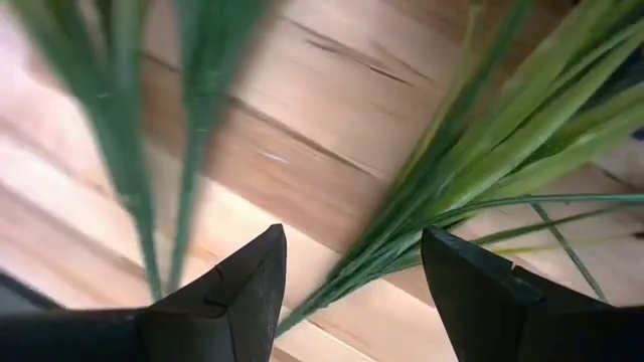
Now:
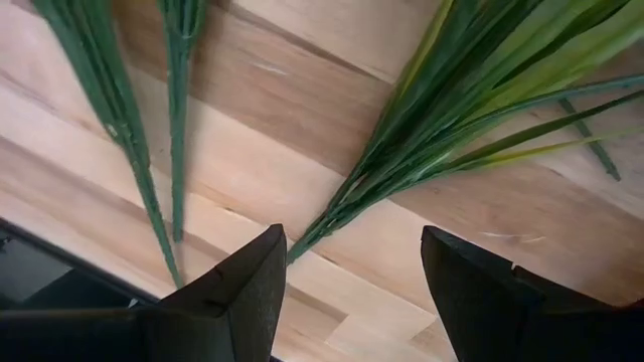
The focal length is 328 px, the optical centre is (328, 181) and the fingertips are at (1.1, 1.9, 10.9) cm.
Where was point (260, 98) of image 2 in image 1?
[262, 179]
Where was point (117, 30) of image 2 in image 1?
[142, 119]
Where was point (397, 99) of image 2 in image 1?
[394, 188]
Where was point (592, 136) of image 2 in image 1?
[565, 241]
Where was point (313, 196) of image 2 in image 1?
[310, 269]
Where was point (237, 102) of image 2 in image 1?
[242, 181]
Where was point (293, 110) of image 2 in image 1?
[292, 192]
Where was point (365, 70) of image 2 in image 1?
[358, 166]
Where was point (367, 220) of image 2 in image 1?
[362, 297]
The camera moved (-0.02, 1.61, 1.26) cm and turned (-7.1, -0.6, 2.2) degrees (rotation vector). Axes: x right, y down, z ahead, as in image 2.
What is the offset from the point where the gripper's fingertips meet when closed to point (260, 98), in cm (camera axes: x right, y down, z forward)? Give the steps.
In image 1: (262, 179)
Lens distortion: small
Corrected for the turn = (262, 179) rotated by (7.1, 0.6, -2.2) degrees = (264, 141)
Disparity in y = 141 - 98 = 43 px
Pixels from centre = 141 - 181 = -40 px
Depth = (focal length * move down - pixels from centre * move ahead) / disparity = (328 * 1.61 - (-40) * 1.26) / 43 = (528.08 - (-50.4)) / 43 = 578.48 / 43 = 13.5 cm
Right of the camera = (x - centre x) * depth / focal length = (260 - 328) * 13.5 / 328 = -2.8 cm
Down from the camera = (y - centre y) * depth / focal length = (98 - 181) * 13.5 / 328 = -3.4 cm
Offset = (right, down, depth) - fingertips = (-2.8, -3.4, 13.5) - (1.1, 1.9, 10.9) = (-3.9, -5.3, 2.6) cm
If I closed now, would that point be between the fingertips? no
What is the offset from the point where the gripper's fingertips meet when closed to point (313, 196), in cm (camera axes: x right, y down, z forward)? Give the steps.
In image 1: (310, 269)
Lens distortion: small
Corrected for the turn = (310, 269) rotated by (7.1, 0.6, -2.2) degrees = (316, 227)
Disparity in y = 227 - 196 = 31 px
Pixels from centre = 227 - 181 = 46 px
Depth = (focal length * move down - pixels from centre * move ahead) / disparity = (328 * 1.61 - 46 * 1.26) / 31 = (528.08 - 57.96) / 31 = 470.12 / 31 = 15.2 cm
Right of the camera = (x - centre x) * depth / focal length = (313 - 328) * 15.2 / 328 = -0.7 cm
Down from the camera = (y - centre y) * depth / focal length = (196 - 181) * 15.2 / 328 = 0.7 cm
Offset = (right, down, depth) - fingertips = (-0.7, 0.7, 15.2) - (1.1, 1.9, 10.9) = (-1.8, -1.2, 4.3) cm
If I closed now, would that point be between the fingertips? no
